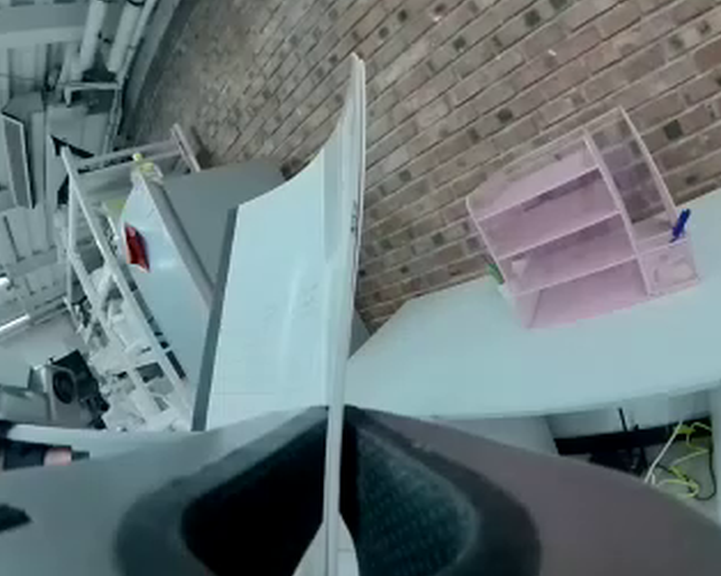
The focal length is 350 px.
[request] Need the farther of pixel (584, 308) and pixel (634, 209) from the camera.
[reply] Pixel (634, 209)
[request] What is the direct line distance between pixel (313, 19) and pixel (92, 69)?
[reply] 1.417 metres
[request] Pixel (92, 69): less than 2.9 metres from camera?
[reply] Yes
[request] How far off is pixel (166, 327) from whoever took this picture?
[reply] 1.180 metres
[request] Say the depth of pixel (428, 207).
[reply] 1.072 metres
